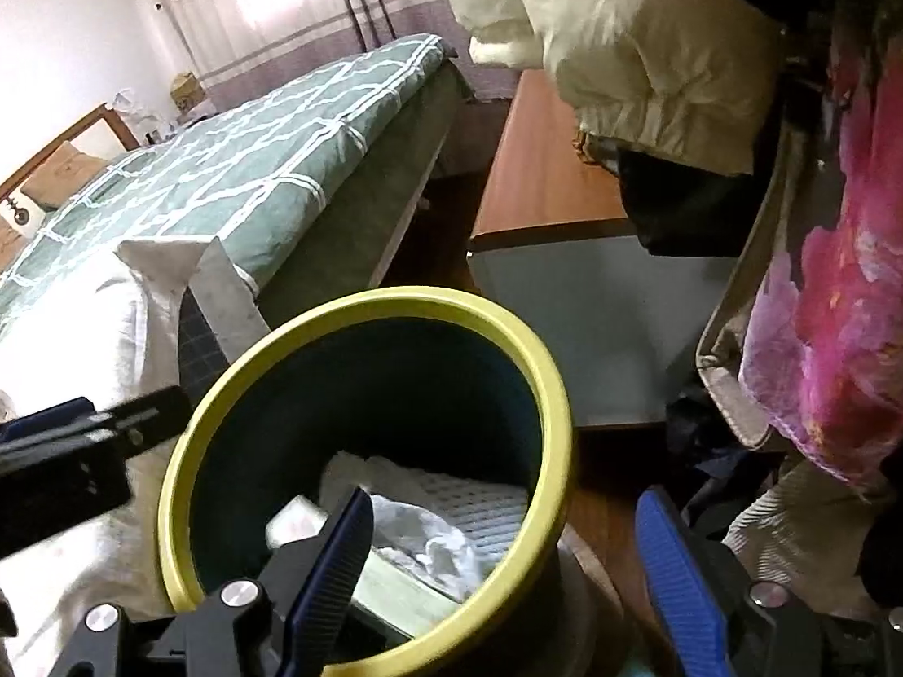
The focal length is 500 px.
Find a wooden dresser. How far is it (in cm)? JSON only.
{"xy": [618, 314], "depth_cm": 61.8}
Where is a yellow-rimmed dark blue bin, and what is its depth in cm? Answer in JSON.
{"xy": [415, 376], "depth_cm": 32.8}
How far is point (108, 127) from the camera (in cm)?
208.6
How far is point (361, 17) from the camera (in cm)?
228.2
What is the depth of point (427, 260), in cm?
173.1
